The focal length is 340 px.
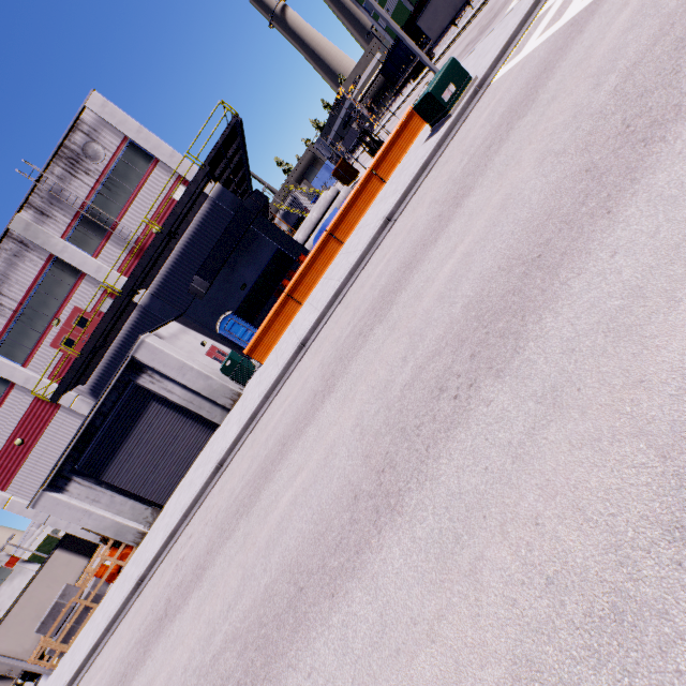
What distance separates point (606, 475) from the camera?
7.35ft

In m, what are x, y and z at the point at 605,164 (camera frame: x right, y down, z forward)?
(3.05, -2.07, 3.99)

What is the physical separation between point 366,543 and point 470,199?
20.7 feet

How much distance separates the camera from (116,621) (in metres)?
12.0

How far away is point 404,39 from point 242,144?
36.8 ft

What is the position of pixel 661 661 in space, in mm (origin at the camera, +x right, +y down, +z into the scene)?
(1512, 1512, 1626)

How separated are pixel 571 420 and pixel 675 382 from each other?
669 mm

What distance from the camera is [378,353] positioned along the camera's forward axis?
6.34 m

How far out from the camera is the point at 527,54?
911 cm

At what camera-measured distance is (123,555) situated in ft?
53.3

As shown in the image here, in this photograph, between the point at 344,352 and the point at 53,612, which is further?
the point at 53,612

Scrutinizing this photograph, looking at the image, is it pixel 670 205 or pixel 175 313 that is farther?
pixel 175 313

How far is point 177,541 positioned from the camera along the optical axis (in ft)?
37.3

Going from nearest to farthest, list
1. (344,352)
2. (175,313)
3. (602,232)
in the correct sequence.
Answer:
(602,232)
(344,352)
(175,313)

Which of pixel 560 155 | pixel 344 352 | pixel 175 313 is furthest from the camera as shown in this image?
pixel 175 313

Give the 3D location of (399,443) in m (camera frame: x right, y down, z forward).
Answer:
(0.70, 1.25, 4.29)

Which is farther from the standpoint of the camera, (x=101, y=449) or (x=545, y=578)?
(x=101, y=449)

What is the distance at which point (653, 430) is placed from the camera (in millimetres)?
2164

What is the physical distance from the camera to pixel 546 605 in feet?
6.96

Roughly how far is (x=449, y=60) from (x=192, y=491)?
56.9ft

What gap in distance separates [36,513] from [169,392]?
17.0m

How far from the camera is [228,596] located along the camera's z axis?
5879 millimetres

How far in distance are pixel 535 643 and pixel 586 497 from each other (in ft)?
3.04
